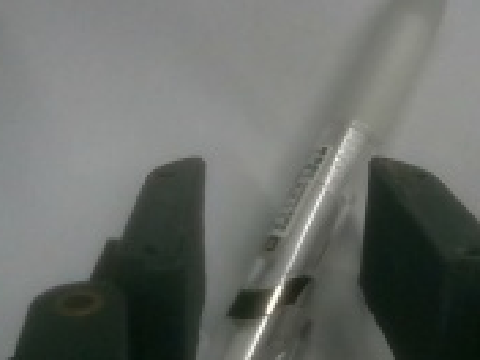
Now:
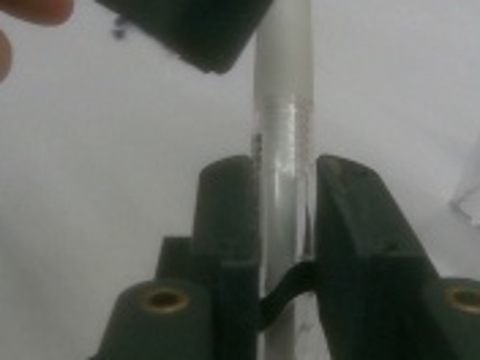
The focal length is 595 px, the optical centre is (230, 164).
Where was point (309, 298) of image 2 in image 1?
moved
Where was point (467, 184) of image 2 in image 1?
out of view
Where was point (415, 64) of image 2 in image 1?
out of view
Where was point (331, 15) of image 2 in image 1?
out of view
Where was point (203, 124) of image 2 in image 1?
out of view
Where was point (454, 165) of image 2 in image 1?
out of view
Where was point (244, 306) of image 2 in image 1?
on the gripper
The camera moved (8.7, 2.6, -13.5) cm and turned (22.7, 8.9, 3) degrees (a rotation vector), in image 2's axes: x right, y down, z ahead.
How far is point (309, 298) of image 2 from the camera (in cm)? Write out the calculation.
Match in image 1: it moved, so can't triangulate
Estimated depth ≈ 8.4 cm
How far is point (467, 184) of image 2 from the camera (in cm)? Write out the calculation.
Match in image 1: out of view, so can't triangulate
Estimated depth ≈ 25.7 cm
